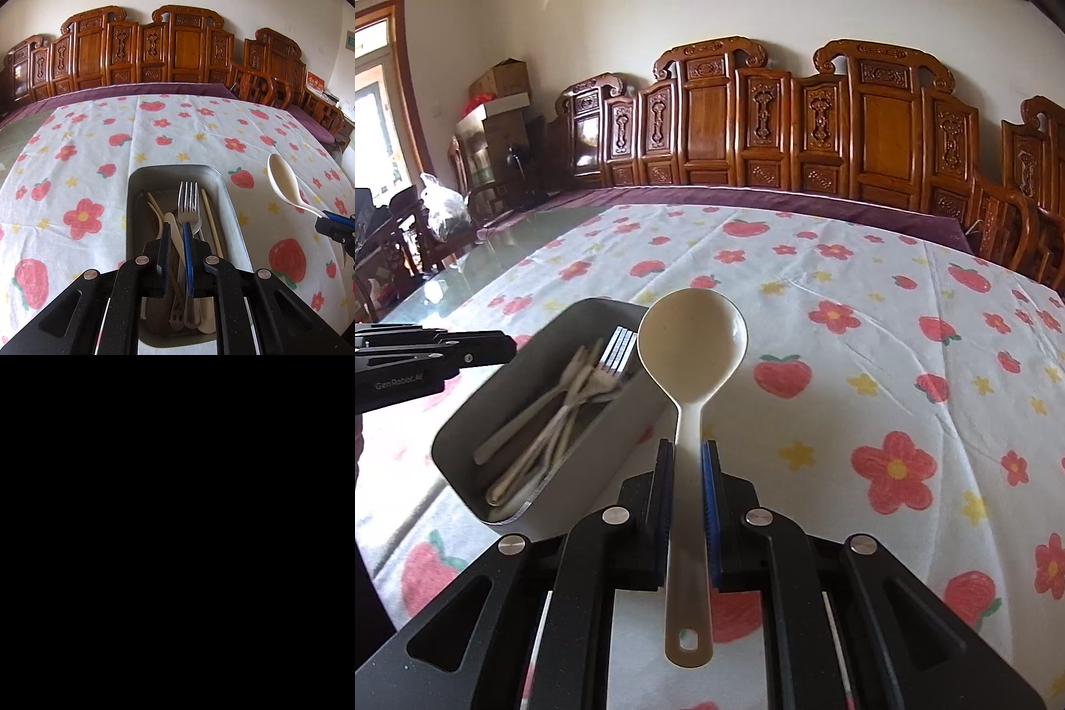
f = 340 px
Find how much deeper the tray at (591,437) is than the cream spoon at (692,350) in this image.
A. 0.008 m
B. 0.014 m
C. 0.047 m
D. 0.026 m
D. 0.026 m
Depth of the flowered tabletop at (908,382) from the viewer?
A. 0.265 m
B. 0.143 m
A. 0.265 m
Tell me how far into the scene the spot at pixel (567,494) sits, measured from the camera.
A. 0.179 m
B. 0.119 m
A. 0.179 m
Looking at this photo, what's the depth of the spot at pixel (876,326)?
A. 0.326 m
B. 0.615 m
A. 0.326 m
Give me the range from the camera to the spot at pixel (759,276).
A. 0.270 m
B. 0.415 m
B. 0.415 m
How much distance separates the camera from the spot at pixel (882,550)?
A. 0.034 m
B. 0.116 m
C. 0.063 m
C. 0.063 m
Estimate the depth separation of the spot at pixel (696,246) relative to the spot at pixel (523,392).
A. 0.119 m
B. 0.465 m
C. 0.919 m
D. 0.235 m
D. 0.235 m
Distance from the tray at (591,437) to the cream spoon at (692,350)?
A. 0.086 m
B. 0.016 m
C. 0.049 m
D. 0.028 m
A. 0.086 m
